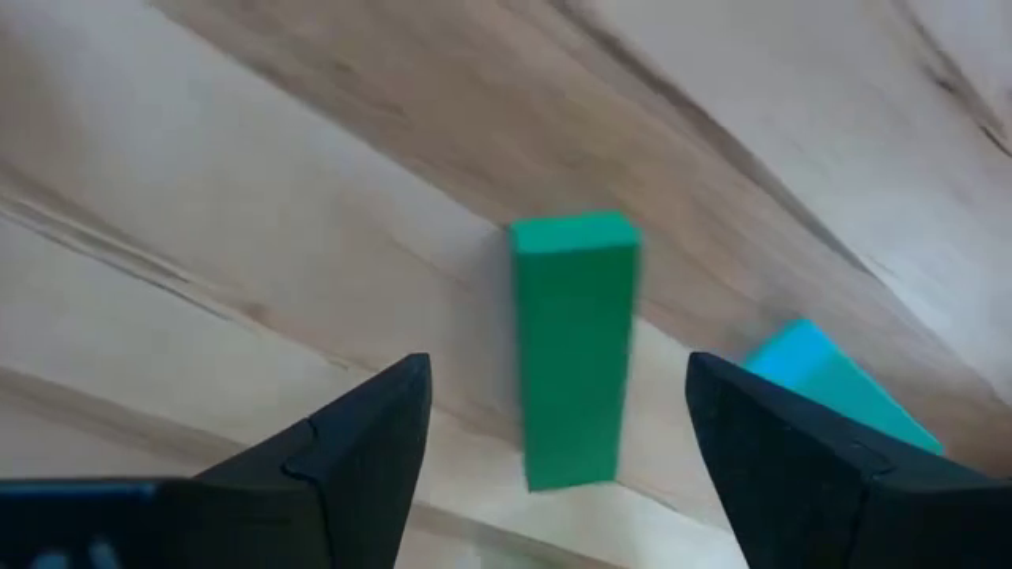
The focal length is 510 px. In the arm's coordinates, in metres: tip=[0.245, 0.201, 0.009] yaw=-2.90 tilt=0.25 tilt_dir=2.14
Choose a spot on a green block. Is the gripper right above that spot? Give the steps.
Green block: at (573, 348)
Going straight down, the gripper lands at: (559, 344)
Gap right in the image ≈ 0.004 m
Gap up in the image ≈ -0.001 m
Image right, in the arm's axes = (cos(yaw), sin(yaw)) = (cos(-2.90), sin(-2.90)) = (-0.971, -0.239)
Image up, in the arm's axes = (-sin(yaw), cos(yaw)) = (0.239, -0.971)
Move = gap right · image right + gap up · image up = 0.004 · (-0.971, -0.239) + (-0.001) · (0.239, -0.971) = (-0.004, 0.000) m
Target = tip + move = (0.245, 0.201) + (-0.004, 0.000) = (0.241, 0.201) m
Distance to move = √((-0.004)² + 0.000²) = 0.004 m
Lined up (within 0.02 m)? 0.004 < 0.02, so yes
